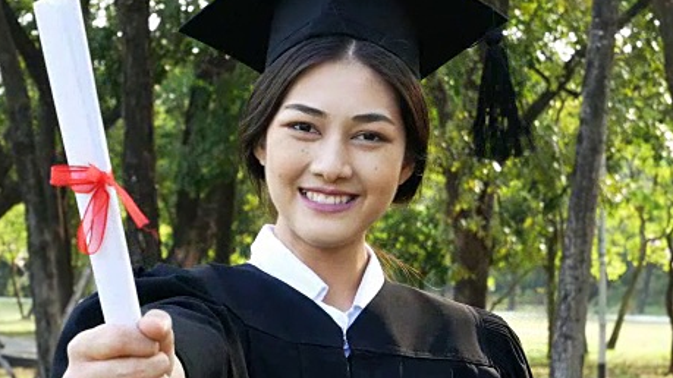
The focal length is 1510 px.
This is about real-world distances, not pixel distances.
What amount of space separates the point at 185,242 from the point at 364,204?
12947 millimetres

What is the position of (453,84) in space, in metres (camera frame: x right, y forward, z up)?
(1.02, 13.08, 0.91)

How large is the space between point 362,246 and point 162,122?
21.3m

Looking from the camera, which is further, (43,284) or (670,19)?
(43,284)

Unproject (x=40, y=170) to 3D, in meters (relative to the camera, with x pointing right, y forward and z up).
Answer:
(-2.59, 13.11, 0.16)

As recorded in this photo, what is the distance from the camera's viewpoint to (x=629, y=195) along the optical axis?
29.4 meters

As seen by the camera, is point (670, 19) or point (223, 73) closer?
point (670, 19)

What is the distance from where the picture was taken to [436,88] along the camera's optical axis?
13.3 metres

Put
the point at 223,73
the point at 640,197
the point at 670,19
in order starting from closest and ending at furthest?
the point at 670,19 < the point at 223,73 < the point at 640,197

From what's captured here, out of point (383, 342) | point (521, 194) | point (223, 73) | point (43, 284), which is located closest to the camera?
point (383, 342)

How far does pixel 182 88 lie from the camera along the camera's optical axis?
15.0 m

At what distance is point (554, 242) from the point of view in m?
23.1

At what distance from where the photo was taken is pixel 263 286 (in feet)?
8.76

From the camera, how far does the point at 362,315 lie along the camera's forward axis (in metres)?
2.71

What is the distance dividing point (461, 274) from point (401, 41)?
12722mm

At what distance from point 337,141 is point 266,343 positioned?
371 millimetres

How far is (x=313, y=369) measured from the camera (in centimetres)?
257

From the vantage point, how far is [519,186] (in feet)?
66.7

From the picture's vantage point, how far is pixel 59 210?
511 inches

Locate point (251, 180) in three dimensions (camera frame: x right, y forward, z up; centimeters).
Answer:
(-17, 299, 2)

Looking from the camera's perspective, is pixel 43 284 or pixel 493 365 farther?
pixel 43 284

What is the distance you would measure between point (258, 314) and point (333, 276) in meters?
0.20

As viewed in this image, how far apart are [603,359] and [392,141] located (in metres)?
27.3
